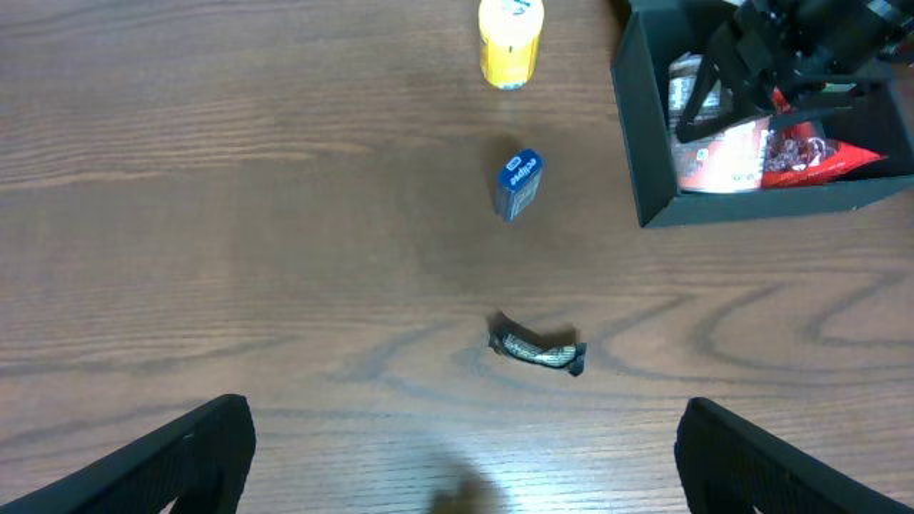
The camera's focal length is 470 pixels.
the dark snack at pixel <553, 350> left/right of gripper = right
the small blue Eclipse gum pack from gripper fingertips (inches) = 11.8
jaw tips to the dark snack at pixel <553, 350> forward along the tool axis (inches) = 9.4
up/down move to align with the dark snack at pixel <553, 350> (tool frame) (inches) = down 6.5
